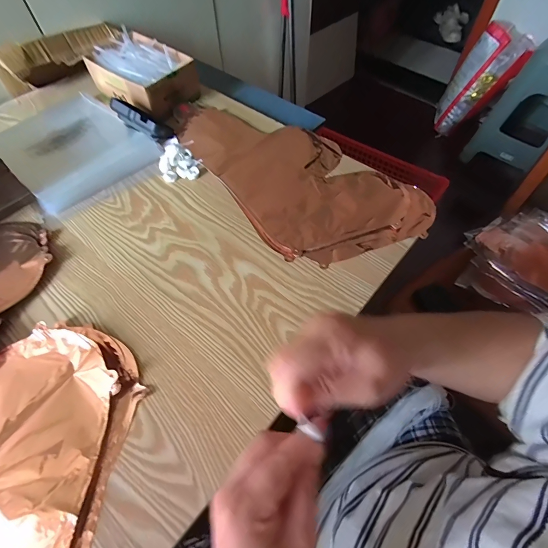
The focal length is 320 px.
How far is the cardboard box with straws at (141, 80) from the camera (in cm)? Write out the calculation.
Edge pixels: (92, 51), (198, 98)
Real size ~ 22.7 cm
Apparent size = sqrt((198 - 92)**2 + (98 - 51)**2) = 116 px
Depth = focal length * real size / apparent size = 320 * 22.7 / 116 = 62.6 cm
